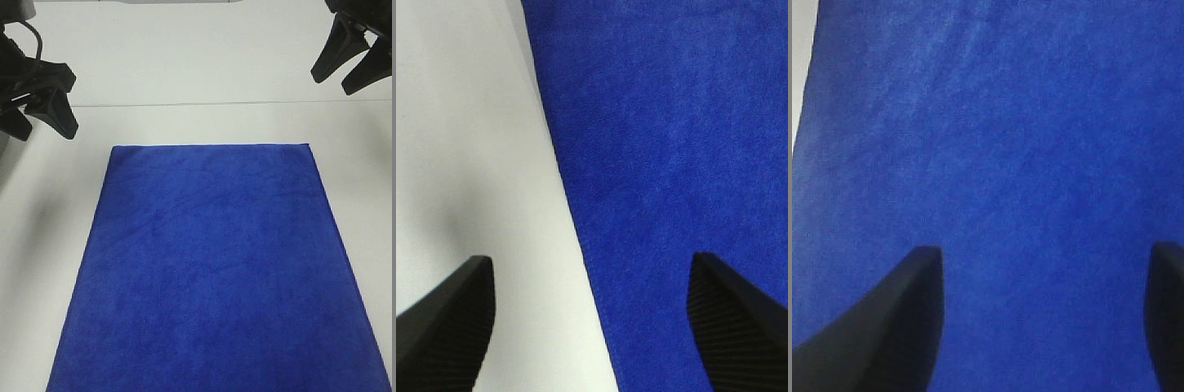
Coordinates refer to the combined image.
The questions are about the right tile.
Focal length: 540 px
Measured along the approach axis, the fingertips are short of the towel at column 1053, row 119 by 0.208m.
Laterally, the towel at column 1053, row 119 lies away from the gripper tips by 0.012m to the right.
